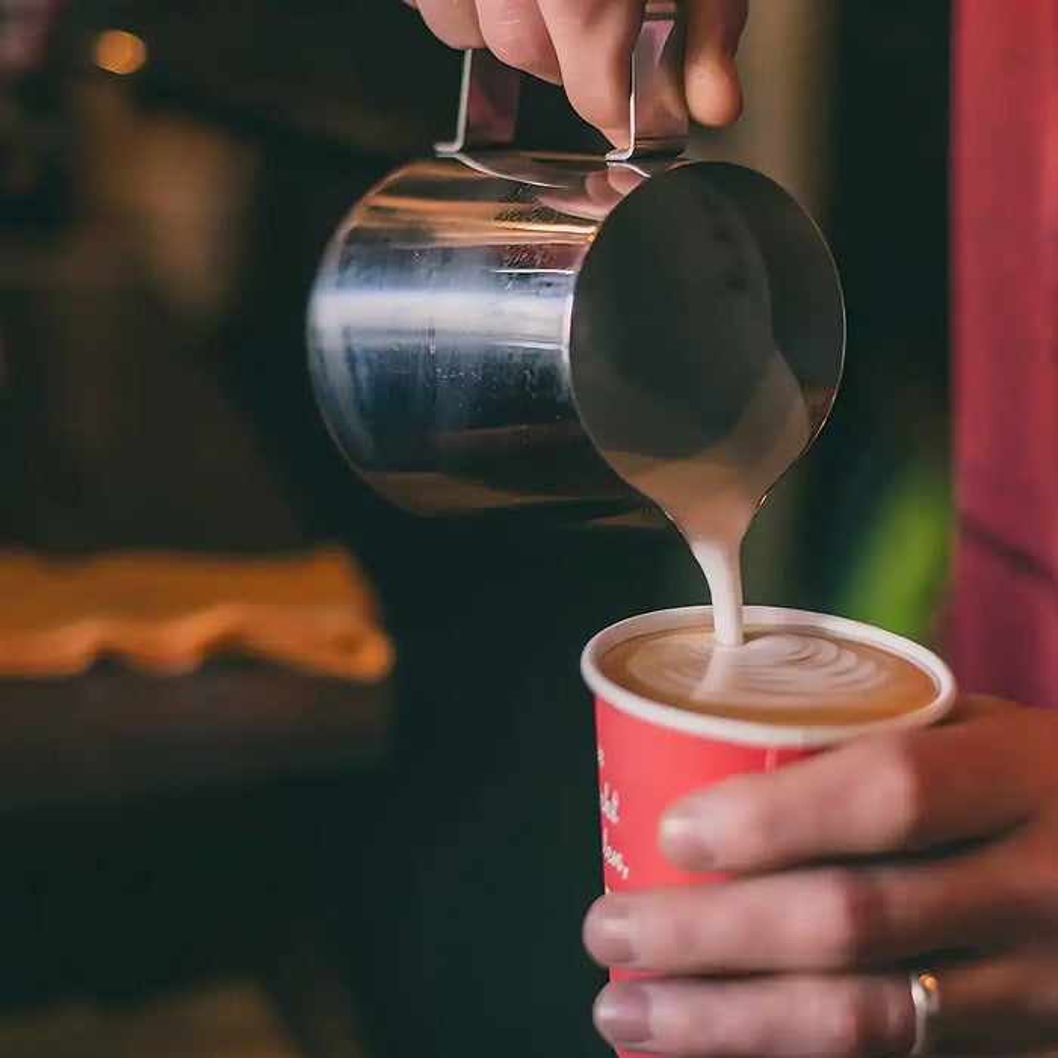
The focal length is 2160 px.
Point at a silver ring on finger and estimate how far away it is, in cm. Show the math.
Location: (924, 1011)
Endpoints: (921, 1057), (925, 972)
Apparent span = √((925 − 921)² + (1057 − 972)²) = 85 px
Physical span ≈ 1.9 cm
Depth = focal length × physical span / apparent span = 2160 × 1.9 / 85 = 48.3 cm
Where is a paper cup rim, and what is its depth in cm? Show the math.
Location: (756, 727)
Endpoints: (581, 670), (955, 691)
Apparent span = √((955 − 581)² + (691 − 670)²) = 375 px
Physical span ≈ 8.6 cm
Depth = focal length × physical span / apparent span = 2160 × 8.6 / 375 = 49.5 cm
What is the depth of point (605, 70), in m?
0.53
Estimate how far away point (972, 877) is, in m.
0.48
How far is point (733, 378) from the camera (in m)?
0.55
